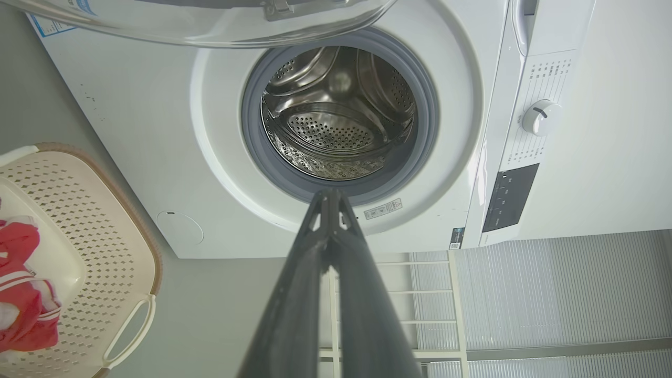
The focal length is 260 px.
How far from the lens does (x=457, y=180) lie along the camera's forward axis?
1.579 feet

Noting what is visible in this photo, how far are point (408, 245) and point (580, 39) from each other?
0.461 meters

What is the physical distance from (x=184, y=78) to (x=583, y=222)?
0.874 meters

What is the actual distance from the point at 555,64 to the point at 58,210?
80.7cm

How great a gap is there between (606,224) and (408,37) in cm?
65.7

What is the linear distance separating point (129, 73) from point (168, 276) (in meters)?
0.504

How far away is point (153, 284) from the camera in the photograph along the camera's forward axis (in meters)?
0.439

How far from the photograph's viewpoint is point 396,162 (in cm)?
50.5

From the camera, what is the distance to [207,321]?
31.57 inches

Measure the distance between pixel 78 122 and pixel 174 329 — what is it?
1.795ft

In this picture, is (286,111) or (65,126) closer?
(65,126)

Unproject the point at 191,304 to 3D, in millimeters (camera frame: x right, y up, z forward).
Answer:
(-415, -357, 742)

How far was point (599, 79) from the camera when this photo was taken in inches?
15.45

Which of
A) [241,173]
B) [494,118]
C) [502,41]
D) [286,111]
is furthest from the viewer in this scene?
[286,111]

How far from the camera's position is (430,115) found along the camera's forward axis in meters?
0.430

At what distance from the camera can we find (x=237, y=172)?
1.696 feet

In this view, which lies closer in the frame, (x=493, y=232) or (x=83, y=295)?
(x=83, y=295)

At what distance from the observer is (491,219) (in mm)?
534

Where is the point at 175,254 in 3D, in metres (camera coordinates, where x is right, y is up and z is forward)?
(-0.430, -0.194, 0.690)

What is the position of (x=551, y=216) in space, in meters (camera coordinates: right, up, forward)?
(0.485, -0.076, 0.560)

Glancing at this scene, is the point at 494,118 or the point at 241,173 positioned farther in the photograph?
the point at 241,173

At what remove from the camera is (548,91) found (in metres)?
0.393

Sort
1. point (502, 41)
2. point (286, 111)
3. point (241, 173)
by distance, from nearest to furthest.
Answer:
1. point (502, 41)
2. point (241, 173)
3. point (286, 111)
